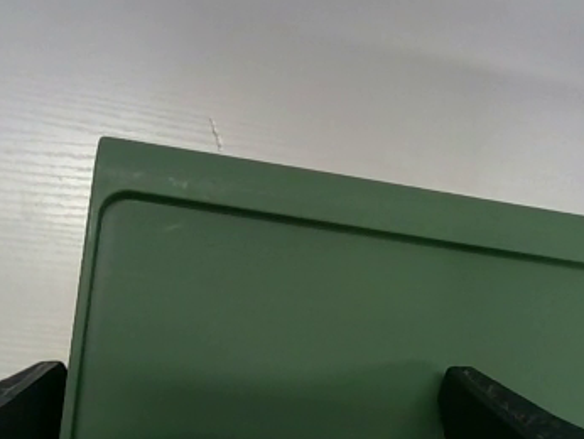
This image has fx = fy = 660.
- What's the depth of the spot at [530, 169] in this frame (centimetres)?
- roughly 40.9cm
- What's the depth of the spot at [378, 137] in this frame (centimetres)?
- roughly 39.2cm
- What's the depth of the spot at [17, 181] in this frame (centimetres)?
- roughly 34.7cm
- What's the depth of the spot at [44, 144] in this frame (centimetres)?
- roughly 35.2cm
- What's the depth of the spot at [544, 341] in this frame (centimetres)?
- roughly 15.4cm
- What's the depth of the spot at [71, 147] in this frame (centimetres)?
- roughly 35.5cm
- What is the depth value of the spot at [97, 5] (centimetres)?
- roughly 37.0cm
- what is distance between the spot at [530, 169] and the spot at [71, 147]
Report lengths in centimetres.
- roughly 26.8cm
